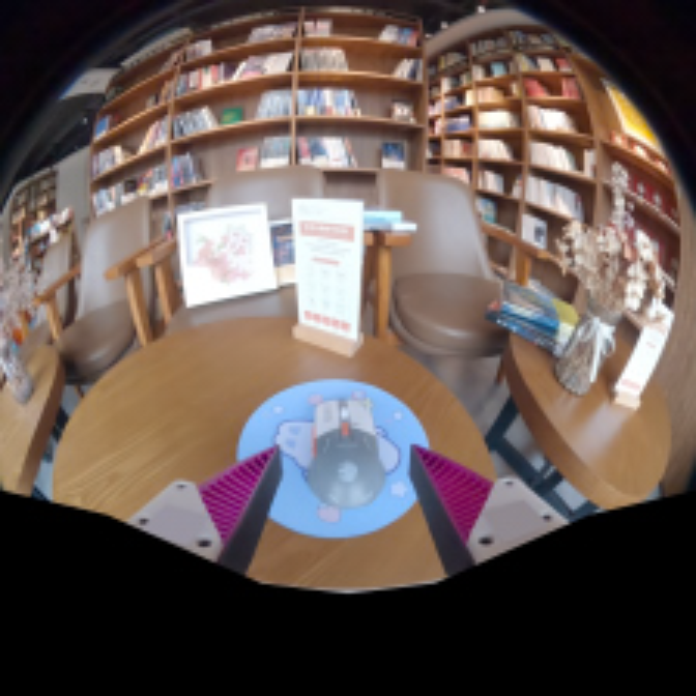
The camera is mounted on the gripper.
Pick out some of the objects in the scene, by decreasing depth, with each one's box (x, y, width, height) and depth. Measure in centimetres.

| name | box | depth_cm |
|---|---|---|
| brown leather chair | [376, 171, 130, 186] | 88.5 |
| brown leather chair | [140, 165, 183, 171] | 82.0 |
| white framed picture | [177, 205, 100, 103] | 71.7 |
| stack of books | [485, 280, 93, 77] | 45.8 |
| white menu sign | [292, 199, 72, 143] | 32.0 |
| round blue mouse pad | [236, 379, 193, 159] | 29.3 |

